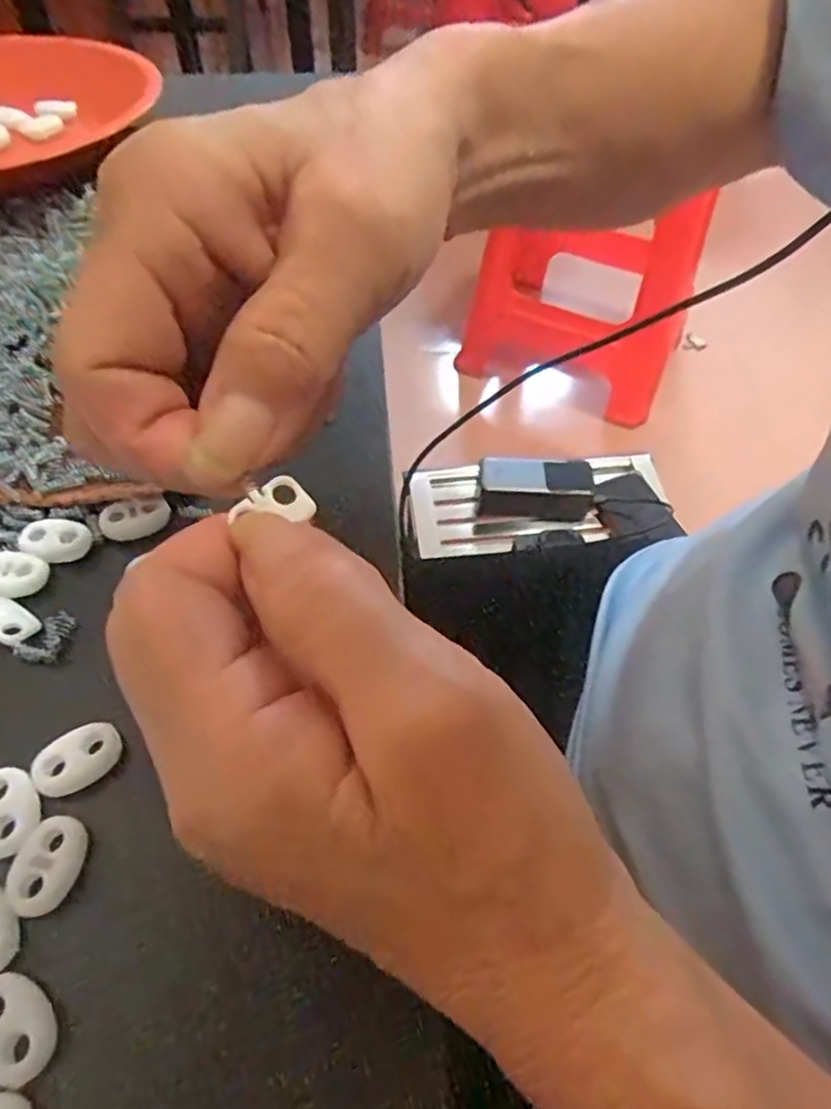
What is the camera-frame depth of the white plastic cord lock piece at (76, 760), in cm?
17.7
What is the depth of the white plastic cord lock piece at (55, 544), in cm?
21.7
